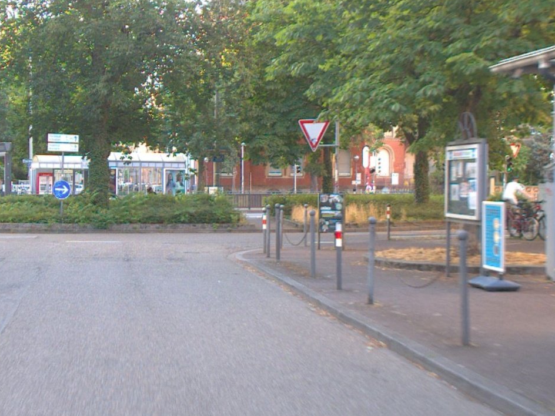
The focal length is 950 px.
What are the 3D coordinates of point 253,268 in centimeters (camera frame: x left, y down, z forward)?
(45, 103, 1715)

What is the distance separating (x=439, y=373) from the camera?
8.13 metres

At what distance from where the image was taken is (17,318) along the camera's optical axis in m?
10.3

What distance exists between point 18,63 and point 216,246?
15.0 m

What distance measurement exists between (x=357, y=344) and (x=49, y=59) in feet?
87.9

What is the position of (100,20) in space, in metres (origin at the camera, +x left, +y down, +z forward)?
(6.29, -6.38, 33.30)

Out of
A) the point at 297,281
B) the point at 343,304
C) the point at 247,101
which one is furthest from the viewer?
the point at 247,101

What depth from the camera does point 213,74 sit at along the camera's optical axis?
111 ft

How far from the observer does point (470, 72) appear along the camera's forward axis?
14.5 meters

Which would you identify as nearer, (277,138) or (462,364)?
(462,364)

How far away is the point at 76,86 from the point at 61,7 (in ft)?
9.51

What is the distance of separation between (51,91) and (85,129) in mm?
2168

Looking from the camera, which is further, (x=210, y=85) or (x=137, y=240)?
(x=210, y=85)

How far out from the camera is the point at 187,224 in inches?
1224

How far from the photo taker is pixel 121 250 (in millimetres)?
20572

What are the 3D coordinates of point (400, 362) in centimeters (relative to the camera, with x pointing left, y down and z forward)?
(-109, 131, 860)

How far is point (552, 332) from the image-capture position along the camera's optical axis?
9.42 meters

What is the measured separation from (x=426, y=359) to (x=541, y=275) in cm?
695

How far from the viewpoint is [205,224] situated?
1230 inches

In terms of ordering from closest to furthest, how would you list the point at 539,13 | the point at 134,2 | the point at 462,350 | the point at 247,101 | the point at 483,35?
the point at 462,350, the point at 483,35, the point at 539,13, the point at 134,2, the point at 247,101

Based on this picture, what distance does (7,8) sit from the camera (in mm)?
33193

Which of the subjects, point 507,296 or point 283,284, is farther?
point 283,284

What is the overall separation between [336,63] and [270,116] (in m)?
14.6
